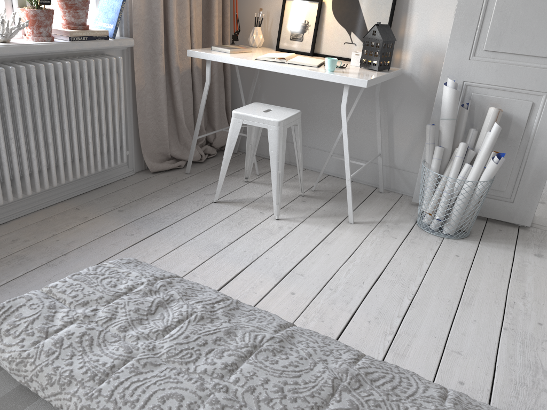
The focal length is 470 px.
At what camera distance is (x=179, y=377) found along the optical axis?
694 mm

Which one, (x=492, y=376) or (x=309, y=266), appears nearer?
(x=492, y=376)

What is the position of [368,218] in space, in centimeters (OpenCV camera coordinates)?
(54, 9, 269)

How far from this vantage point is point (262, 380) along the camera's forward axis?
2.29ft

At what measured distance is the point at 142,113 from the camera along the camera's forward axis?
2.85 metres

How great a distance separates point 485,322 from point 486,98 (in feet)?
4.18

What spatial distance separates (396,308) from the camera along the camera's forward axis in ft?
6.29

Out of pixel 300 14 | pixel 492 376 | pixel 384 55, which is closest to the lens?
pixel 492 376

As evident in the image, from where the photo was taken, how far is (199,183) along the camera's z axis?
294cm

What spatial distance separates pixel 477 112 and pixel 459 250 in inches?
30.4

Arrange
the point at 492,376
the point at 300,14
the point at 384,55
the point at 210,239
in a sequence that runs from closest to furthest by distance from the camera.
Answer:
1. the point at 492,376
2. the point at 210,239
3. the point at 384,55
4. the point at 300,14

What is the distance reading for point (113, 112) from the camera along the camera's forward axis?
8.50 feet

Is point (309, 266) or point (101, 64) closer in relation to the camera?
point (309, 266)

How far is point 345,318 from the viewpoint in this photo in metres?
1.83

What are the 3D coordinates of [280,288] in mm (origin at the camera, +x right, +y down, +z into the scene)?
(30, 355, 1982)

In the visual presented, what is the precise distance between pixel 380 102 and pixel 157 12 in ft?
4.65

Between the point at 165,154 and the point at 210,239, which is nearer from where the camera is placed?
the point at 210,239

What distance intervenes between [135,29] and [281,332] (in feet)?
7.51

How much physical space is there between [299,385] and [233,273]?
1.37 metres

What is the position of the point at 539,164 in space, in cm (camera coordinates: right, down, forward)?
(145, -21, 258)

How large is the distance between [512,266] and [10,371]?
89.3 inches

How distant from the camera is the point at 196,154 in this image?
10.4 ft

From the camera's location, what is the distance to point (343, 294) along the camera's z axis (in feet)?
6.49
